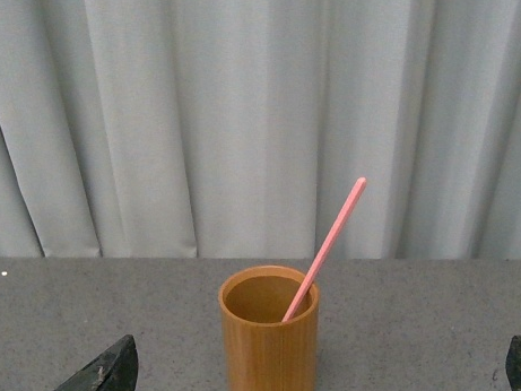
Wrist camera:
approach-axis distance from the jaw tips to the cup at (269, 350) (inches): 7.3
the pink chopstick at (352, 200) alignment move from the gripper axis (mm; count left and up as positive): -52, -79
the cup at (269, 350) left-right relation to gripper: left
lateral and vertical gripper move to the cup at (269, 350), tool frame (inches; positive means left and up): 0.5, -6.9
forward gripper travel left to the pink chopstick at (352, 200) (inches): 10.0
